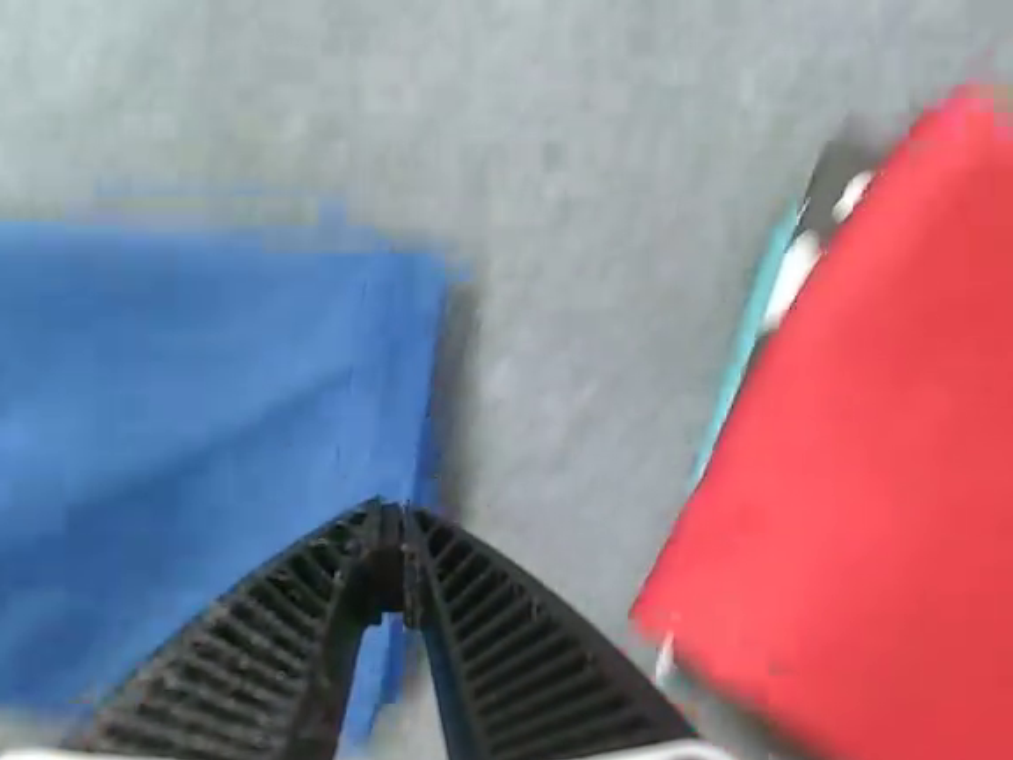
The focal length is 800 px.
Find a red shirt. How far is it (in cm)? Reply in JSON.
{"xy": [881, 511], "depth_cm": 17.1}
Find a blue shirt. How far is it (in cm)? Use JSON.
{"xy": [145, 458], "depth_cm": 24.5}
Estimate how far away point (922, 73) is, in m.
0.22
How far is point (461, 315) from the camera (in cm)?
23.4
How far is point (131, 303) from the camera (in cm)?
23.9
